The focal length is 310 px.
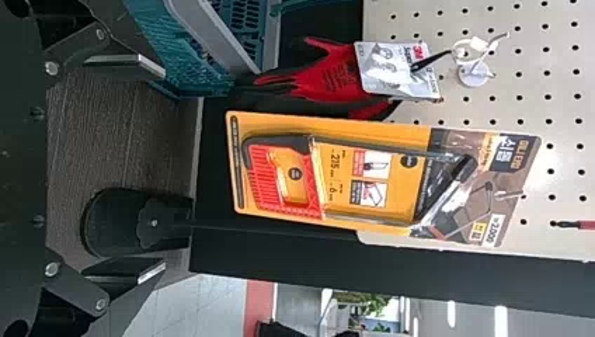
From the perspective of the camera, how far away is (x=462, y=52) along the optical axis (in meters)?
0.285

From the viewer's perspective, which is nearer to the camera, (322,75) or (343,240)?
(322,75)

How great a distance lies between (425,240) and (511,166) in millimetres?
113

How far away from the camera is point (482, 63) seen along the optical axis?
1.118 ft

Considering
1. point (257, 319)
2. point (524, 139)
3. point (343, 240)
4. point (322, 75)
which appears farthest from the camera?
point (257, 319)

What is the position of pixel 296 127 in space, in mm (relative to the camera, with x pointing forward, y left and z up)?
(266, 5, 35)

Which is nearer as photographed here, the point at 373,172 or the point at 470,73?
the point at 373,172

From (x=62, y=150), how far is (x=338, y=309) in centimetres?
325.8

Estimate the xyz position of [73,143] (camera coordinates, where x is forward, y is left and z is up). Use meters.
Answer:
(0.259, 0.196, 0.020)

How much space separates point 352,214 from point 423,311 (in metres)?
3.487

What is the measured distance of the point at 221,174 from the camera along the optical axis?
1.393 ft

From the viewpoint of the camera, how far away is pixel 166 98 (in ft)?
1.228

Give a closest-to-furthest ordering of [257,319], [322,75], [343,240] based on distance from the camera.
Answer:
[322,75], [343,240], [257,319]

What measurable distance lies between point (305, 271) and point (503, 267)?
0.229 meters

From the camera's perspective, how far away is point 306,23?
0.409 metres

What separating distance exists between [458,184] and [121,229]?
1.044 ft

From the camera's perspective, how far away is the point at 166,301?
1.384 metres

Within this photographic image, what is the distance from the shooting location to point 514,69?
335 millimetres

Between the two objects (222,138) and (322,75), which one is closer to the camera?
(322,75)

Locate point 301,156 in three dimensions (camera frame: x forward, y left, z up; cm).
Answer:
(27.4, 0.1, 0.9)

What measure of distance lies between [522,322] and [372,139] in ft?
11.585

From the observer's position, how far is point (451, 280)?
1.147ft

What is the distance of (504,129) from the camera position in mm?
331
